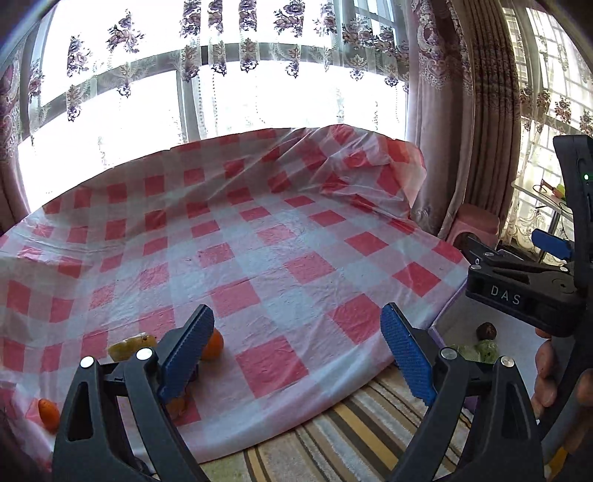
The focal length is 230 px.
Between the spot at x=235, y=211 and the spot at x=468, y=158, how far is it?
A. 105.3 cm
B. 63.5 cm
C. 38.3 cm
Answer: A.
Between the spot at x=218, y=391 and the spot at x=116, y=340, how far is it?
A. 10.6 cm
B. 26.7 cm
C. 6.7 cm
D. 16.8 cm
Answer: D.
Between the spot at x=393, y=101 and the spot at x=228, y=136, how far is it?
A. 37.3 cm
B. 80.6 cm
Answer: B.
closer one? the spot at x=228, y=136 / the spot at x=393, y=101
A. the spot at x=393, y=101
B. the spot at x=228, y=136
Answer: B.
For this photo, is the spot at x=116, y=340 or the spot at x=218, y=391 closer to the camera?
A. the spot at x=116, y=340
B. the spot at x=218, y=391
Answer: B.
